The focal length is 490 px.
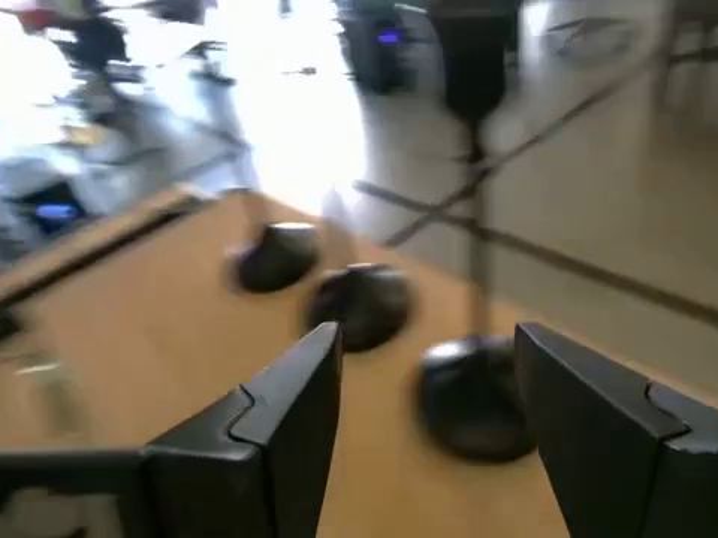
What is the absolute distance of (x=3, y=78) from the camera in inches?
135.80

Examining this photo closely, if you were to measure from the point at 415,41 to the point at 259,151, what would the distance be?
1.40 meters

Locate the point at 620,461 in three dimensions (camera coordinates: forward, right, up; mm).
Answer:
(66, 37, -28)

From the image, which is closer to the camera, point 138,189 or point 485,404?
point 485,404

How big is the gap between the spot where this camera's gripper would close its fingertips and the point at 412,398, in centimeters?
13.5

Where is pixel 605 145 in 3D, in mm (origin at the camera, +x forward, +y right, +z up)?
(2369, 1256, 630)

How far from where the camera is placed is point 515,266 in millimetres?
1810

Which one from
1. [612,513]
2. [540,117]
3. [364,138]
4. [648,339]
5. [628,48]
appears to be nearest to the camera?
[612,513]

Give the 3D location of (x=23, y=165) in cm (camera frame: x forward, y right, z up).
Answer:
(229.7, -153.2, 47.6)

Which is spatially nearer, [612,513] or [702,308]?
[612,513]

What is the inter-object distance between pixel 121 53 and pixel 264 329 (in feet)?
14.01

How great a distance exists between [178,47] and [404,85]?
2210 millimetres

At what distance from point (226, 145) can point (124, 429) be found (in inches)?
126.31

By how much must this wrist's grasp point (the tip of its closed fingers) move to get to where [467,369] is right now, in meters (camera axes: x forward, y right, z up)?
(0.115, 0.033, -0.029)

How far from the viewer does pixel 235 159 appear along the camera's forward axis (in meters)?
3.02

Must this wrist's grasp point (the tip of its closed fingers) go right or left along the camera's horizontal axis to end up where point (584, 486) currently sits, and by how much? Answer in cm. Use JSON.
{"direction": "right", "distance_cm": 1.8}

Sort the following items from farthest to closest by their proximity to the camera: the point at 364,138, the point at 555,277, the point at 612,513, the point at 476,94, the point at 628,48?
the point at 628,48, the point at 364,138, the point at 555,277, the point at 476,94, the point at 612,513

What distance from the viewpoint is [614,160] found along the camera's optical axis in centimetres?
224.2

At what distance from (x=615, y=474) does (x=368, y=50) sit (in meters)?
3.61

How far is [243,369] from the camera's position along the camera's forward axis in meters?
0.27

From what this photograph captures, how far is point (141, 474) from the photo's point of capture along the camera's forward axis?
0.03m

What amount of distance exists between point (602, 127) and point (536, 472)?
2.78 meters

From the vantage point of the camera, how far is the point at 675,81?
2719 mm

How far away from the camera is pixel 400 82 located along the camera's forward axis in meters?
3.50

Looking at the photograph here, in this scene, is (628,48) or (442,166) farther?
(628,48)

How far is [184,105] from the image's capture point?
160.91 inches

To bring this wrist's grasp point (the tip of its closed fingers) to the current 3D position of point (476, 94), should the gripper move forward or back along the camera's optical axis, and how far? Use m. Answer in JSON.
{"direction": "forward", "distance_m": 0.034}
